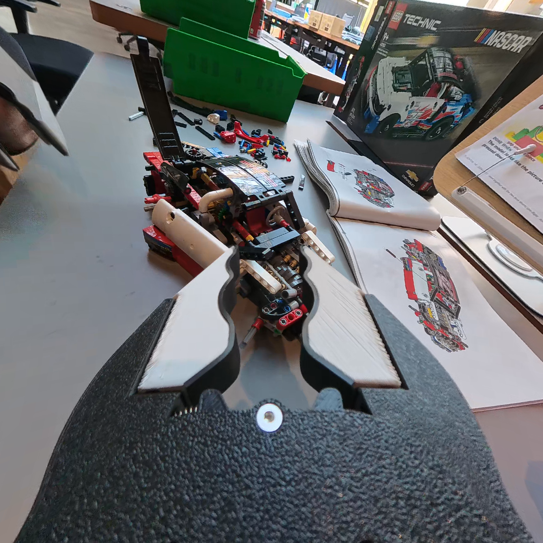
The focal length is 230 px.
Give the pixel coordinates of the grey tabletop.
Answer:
(73,264)

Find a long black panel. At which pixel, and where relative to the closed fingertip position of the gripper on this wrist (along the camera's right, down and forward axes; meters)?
(155, 103), offset (-0.109, -0.146, 0.064)

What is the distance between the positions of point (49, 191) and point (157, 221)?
137 millimetres

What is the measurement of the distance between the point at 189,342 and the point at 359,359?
0.054m

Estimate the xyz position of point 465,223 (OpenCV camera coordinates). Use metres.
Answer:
(0.387, -0.096, 0.454)

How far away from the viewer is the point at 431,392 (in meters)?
0.061

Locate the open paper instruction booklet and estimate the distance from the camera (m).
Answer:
[411,264], 0.306 m

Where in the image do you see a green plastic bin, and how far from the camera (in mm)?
[232, 76], 482 mm

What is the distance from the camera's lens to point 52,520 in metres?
0.041

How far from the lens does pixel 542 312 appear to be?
320 millimetres

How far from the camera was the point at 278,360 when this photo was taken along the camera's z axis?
0.185 m

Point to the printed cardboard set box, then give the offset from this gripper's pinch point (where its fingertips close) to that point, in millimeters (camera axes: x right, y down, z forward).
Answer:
[435,79], offset (325, -367, 300)

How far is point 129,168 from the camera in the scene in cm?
29.2

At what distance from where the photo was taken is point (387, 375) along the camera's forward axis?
6.5 cm

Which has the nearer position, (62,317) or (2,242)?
(62,317)

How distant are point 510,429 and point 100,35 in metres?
4.669

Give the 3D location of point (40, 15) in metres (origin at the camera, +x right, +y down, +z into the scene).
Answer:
(-2.693, -2.994, 2.660)

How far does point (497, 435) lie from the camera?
0.191 meters

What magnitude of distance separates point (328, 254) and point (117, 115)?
42.0 cm

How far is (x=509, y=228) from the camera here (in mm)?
300

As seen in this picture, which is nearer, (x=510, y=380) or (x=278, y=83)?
(x=510, y=380)

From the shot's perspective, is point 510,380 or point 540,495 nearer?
point 540,495
